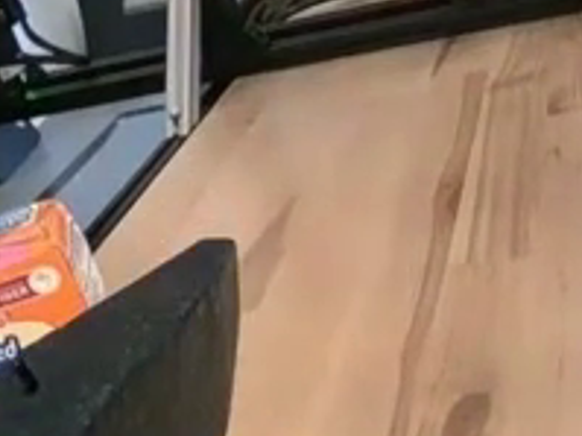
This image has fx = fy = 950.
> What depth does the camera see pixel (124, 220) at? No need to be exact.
~25 inches
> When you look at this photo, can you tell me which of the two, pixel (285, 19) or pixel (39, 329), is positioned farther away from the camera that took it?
pixel (285, 19)
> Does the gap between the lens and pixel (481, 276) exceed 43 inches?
nope
